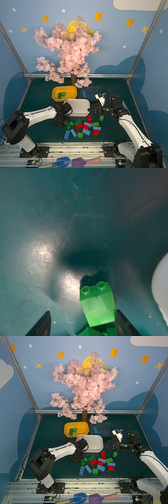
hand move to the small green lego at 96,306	Right by 1.5 centimeters, up by 1.0 centimeters and forward by 0.2 centimeters
